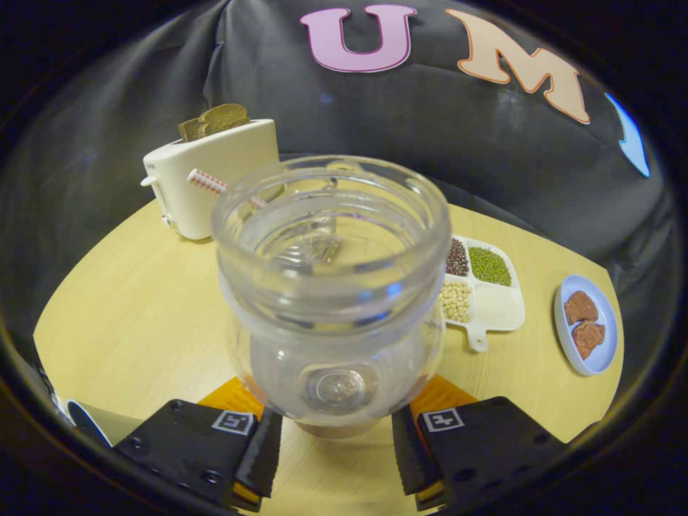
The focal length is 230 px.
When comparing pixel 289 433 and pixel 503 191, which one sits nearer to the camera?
pixel 289 433

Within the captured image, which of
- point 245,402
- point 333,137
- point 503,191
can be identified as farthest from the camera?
point 333,137

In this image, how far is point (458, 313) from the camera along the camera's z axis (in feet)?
0.690

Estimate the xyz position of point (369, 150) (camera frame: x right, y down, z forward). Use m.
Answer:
(0.066, -0.317, 0.546)

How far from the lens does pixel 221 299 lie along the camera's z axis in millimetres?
246

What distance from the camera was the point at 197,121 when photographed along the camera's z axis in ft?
0.853

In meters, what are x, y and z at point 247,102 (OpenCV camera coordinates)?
(-0.313, -0.593, 0.560)

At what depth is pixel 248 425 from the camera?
59mm

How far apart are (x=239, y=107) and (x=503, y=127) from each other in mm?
524

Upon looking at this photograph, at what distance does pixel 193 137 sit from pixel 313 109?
38.7cm

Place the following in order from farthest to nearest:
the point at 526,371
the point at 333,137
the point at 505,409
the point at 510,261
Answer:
the point at 333,137 > the point at 510,261 > the point at 526,371 > the point at 505,409

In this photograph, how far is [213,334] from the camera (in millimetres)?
213

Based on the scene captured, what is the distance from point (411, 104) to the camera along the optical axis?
0.412 metres

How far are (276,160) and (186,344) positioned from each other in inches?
14.72

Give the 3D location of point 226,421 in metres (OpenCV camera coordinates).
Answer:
(-0.044, 0.070, 0.059)

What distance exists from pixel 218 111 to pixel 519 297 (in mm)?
522

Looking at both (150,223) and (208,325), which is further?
(150,223)

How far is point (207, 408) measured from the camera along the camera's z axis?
0.065 m

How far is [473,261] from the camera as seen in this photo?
259 mm

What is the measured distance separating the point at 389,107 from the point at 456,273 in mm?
474

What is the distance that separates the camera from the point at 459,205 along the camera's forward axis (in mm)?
509

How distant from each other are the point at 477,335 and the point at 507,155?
1.500 ft

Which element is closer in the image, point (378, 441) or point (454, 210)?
point (378, 441)
